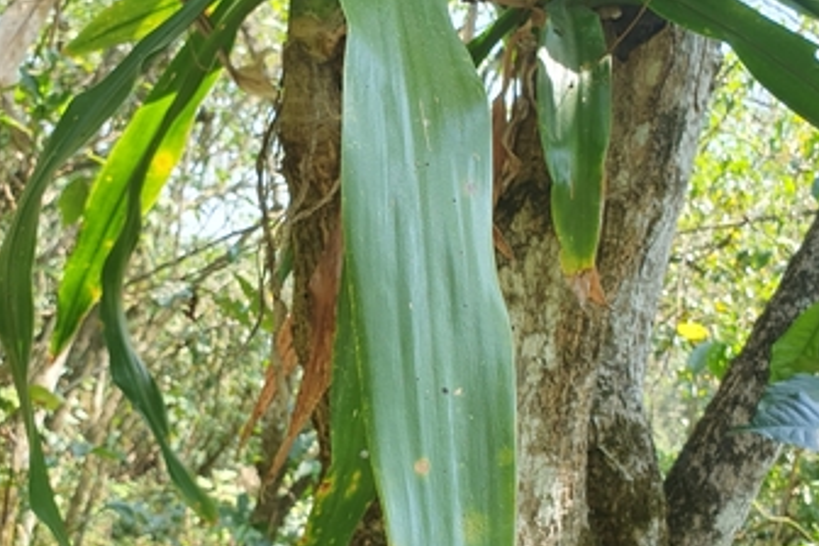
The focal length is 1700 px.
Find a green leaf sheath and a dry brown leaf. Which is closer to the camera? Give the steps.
Green leaf sheath: pixel (425, 310), depth ~ 79.5 cm
Dry brown leaf: pixel (318, 344), depth ~ 115.1 cm
Comparison: 79.5 < 115.1
Closer to the camera: green leaf sheath
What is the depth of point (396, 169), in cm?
83.2
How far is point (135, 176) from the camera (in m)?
1.454
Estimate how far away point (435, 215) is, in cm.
82.5
